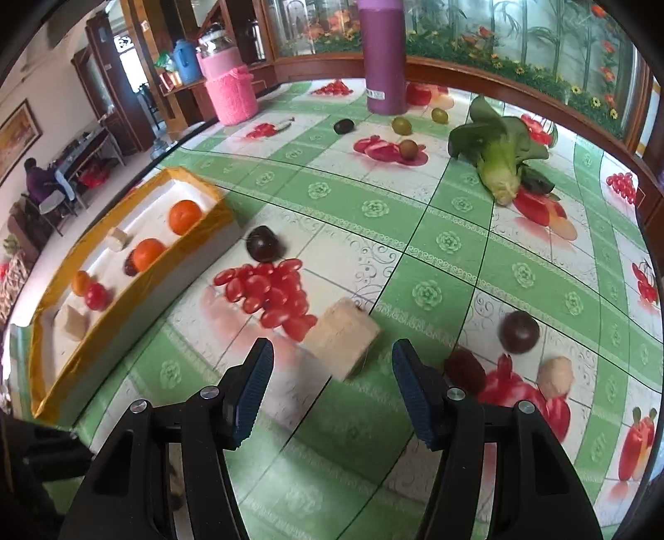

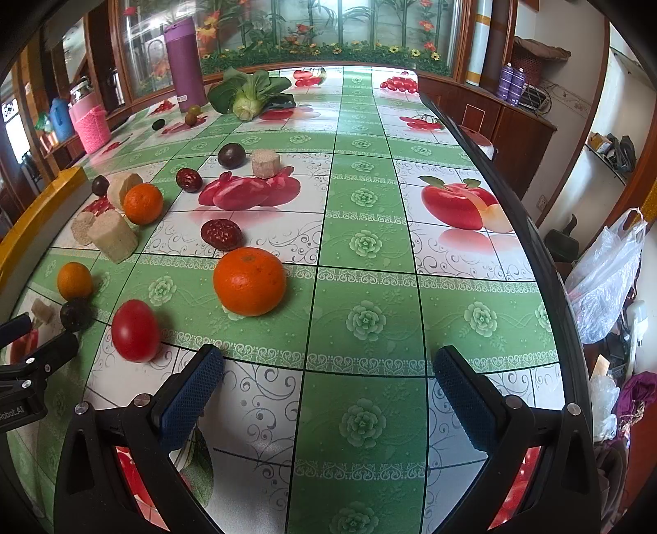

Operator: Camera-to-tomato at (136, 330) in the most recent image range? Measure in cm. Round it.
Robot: 9
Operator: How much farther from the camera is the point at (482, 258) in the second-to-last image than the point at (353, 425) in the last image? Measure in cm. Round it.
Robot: 8
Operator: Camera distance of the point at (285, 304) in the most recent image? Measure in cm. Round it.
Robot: 13
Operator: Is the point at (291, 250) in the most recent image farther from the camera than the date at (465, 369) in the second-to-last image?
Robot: Yes.
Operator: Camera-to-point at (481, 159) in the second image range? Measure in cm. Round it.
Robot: 23
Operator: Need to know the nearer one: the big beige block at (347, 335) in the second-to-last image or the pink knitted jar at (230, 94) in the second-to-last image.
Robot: big beige block
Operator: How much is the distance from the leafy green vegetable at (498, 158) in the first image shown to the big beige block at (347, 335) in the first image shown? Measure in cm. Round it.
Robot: 22
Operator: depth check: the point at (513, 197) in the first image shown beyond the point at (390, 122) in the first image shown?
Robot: No.
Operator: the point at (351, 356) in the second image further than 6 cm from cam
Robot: Yes.
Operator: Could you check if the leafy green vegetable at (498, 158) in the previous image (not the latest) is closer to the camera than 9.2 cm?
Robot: No.
